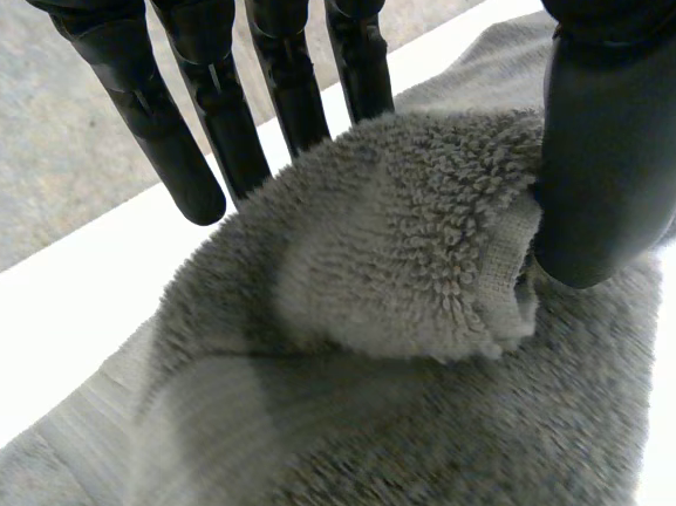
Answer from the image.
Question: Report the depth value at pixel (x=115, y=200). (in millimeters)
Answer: Estimated at 596 mm.

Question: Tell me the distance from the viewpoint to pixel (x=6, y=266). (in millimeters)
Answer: Maybe 562 mm.

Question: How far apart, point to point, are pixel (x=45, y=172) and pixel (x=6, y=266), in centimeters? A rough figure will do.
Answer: Around 12 cm, point to point.

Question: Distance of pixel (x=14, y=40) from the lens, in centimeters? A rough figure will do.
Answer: Maybe 51 cm.

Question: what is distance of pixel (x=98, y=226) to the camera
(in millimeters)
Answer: Maybe 563 mm.

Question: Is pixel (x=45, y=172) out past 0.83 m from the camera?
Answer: no

